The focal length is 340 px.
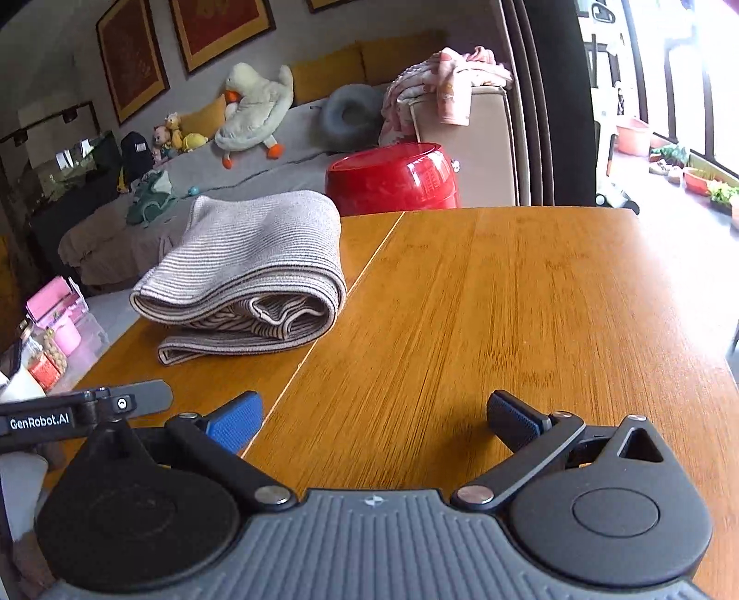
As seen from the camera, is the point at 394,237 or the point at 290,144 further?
the point at 290,144

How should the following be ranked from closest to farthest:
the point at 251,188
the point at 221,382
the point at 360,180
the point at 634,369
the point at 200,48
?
1. the point at 634,369
2. the point at 221,382
3. the point at 360,180
4. the point at 251,188
5. the point at 200,48

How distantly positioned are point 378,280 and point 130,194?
2505 millimetres

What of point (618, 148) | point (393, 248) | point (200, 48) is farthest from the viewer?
point (618, 148)

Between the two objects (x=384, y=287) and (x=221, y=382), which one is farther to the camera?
(x=384, y=287)

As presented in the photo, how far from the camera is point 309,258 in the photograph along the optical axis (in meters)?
0.221

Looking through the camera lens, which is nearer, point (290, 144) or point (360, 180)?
point (360, 180)

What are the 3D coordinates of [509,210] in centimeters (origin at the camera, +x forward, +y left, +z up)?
(33.7, -14.5, 11.0)

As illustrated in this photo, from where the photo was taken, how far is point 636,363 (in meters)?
0.148

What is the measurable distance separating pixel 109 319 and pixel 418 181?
31.73 inches

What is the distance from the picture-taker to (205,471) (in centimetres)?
6.4

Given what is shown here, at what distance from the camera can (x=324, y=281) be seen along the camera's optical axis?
0.710 feet

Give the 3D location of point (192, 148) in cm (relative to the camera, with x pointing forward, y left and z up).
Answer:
(166.3, 106.8, 97.0)

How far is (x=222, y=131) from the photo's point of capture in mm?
1493

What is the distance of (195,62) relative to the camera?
148.2cm

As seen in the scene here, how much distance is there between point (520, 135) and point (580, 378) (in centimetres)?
91.1

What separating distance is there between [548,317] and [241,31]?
6.929 feet

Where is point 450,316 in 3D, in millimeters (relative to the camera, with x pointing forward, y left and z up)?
(221, -50, -3)

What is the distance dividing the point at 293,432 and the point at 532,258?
0.217 m

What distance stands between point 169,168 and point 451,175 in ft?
6.484

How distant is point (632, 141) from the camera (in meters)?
2.210

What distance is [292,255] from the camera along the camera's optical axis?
8.71 inches

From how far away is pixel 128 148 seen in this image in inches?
70.32
